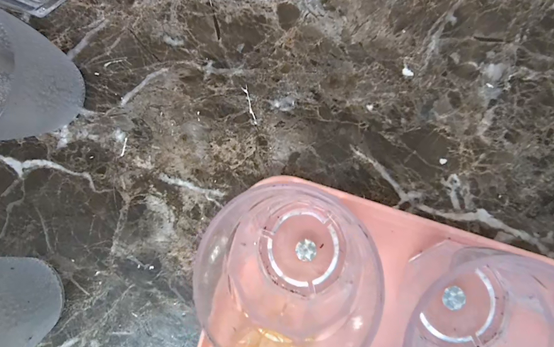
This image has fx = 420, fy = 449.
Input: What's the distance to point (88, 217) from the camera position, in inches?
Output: Approx. 11.9 in.
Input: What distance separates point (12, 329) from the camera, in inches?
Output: Approx. 9.8 in.
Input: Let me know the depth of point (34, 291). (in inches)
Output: Approx. 10.7 in.
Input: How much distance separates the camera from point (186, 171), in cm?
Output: Approx. 29.1 cm.
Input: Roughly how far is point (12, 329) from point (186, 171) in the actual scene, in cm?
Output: Approx. 13.0 cm.
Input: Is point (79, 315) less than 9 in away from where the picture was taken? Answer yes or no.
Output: No.
